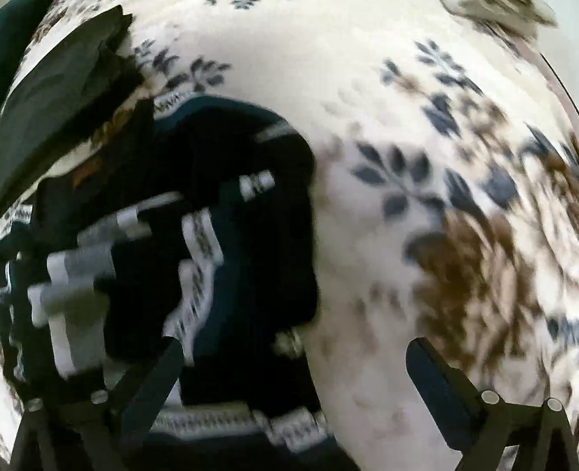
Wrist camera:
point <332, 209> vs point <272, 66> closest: point <332, 209>
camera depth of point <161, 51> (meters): 0.231
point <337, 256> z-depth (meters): 0.177
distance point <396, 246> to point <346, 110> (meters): 0.115
